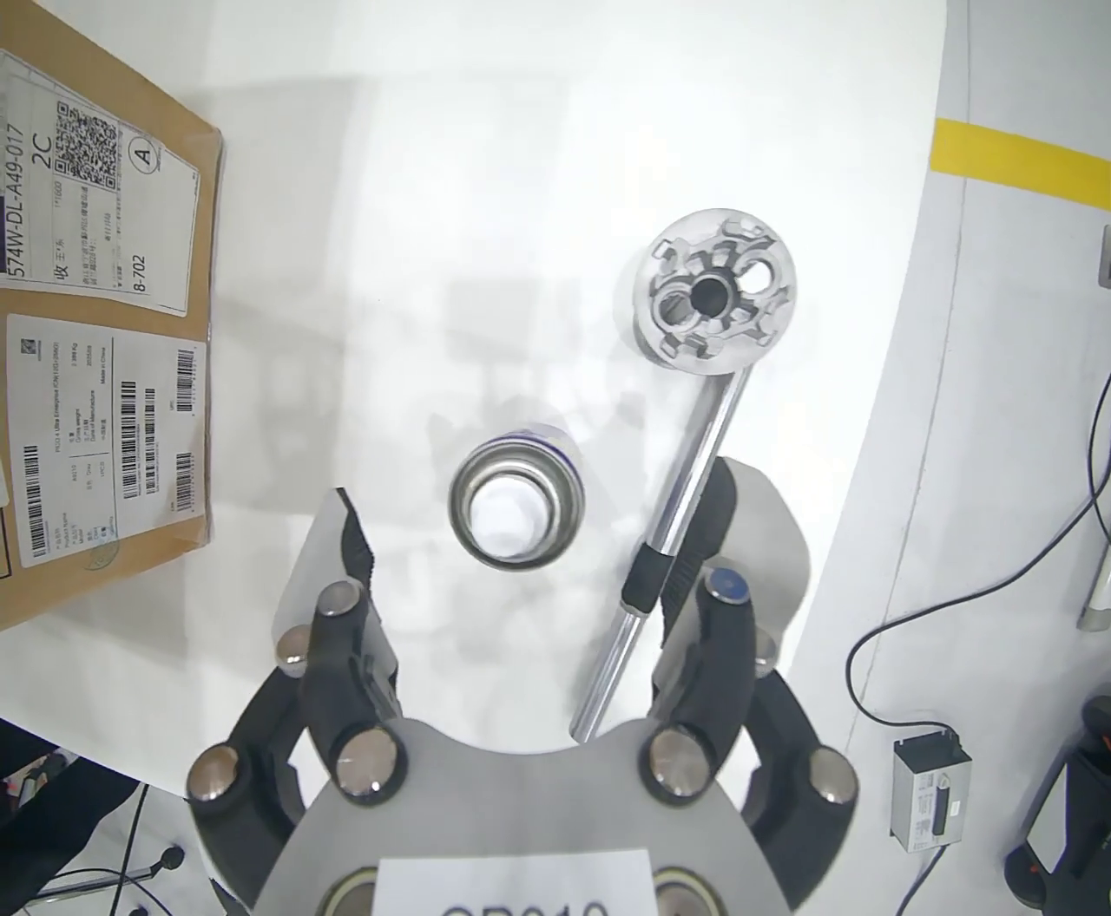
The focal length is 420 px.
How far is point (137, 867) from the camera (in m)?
1.26
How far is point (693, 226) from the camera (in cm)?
14.7
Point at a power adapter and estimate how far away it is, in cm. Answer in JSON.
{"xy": [931, 783], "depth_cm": 74.1}
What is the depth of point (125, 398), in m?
0.20
